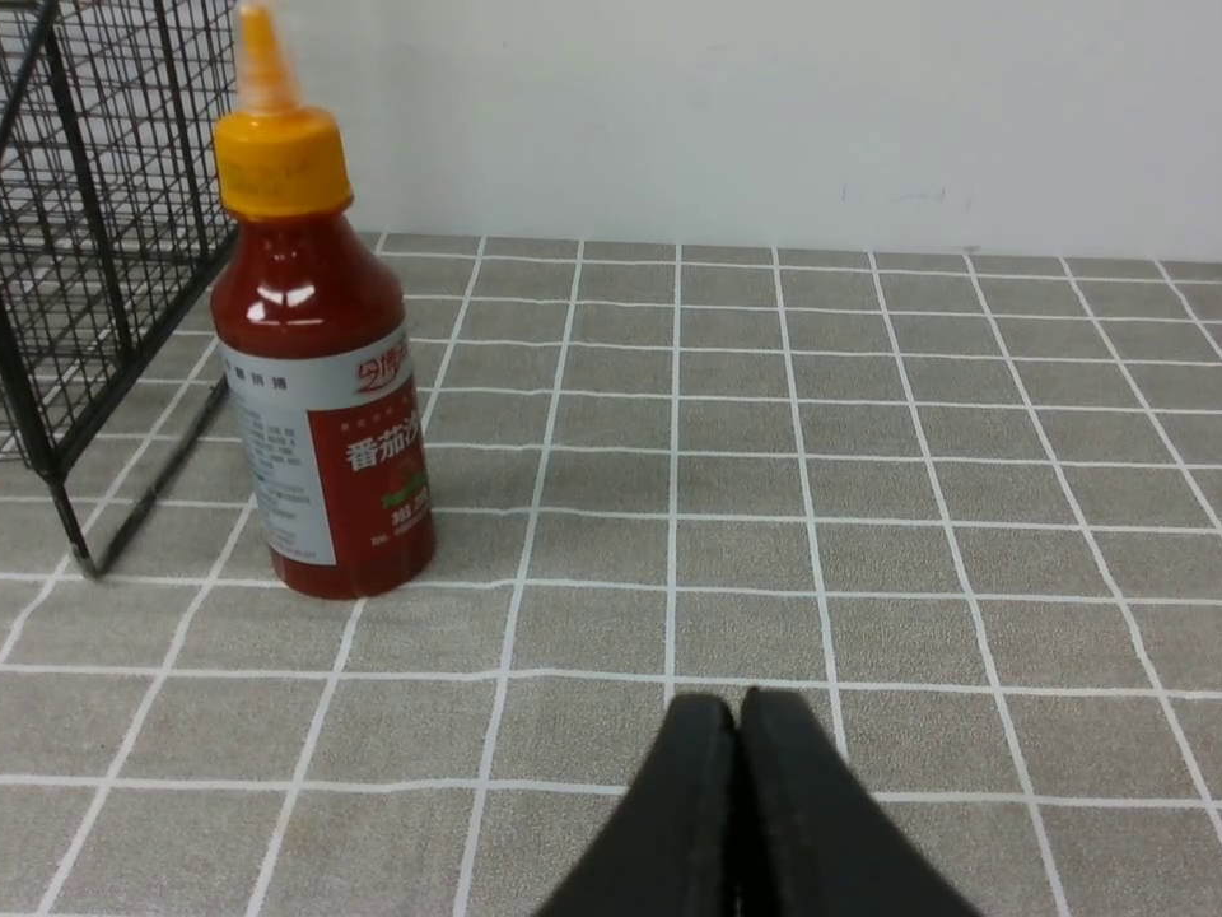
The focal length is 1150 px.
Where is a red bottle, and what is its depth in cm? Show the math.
Position in the image: (304, 294)
Opposite edges: (214, 319), (396, 278)
Size in the image = sqrt((396 - 214)**2 + (319 - 278)**2) = 187 px
True size ~ 5.1 cm
Depth = focal length * true size / size in the image = 1150 * 5.1 / 187 = 31.4 cm
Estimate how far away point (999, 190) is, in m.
0.612
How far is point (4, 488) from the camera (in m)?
0.414
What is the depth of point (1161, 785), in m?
0.336
